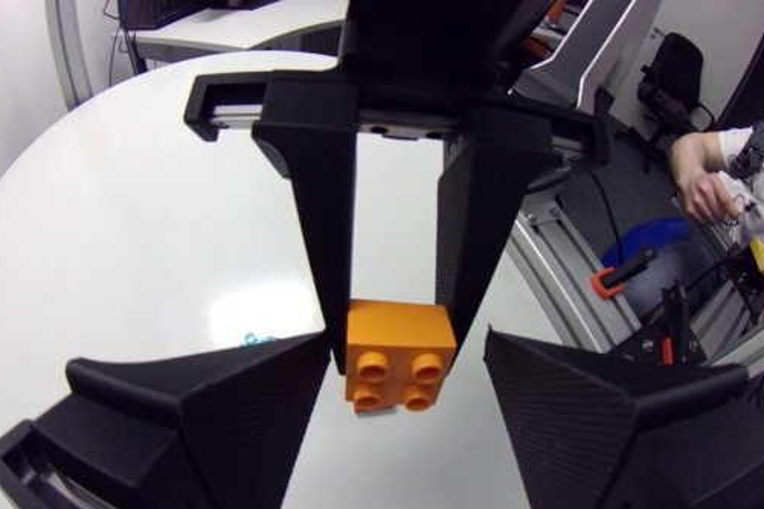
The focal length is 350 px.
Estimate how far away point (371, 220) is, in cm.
37.0
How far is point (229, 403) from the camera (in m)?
0.058
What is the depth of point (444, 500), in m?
0.210
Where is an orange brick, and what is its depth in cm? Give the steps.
Position in the image: (397, 354)
Edges: (344, 355), (451, 361)
Apparent size = sqrt((451 - 344)**2 + (361 - 355)**2) = 107 px
Physical size ~ 3.1 cm
Distance = focal length * physical size / apparent size = 350 * 3.1 / 107 = 10.1 cm
